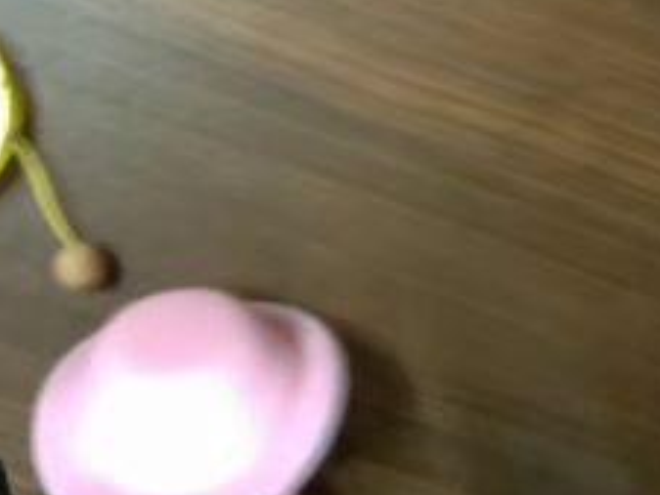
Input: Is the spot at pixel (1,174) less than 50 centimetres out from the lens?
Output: Yes
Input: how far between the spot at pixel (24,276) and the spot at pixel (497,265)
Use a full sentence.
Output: The spot at pixel (497,265) lies at a distance from the spot at pixel (24,276) of about 117 millimetres.
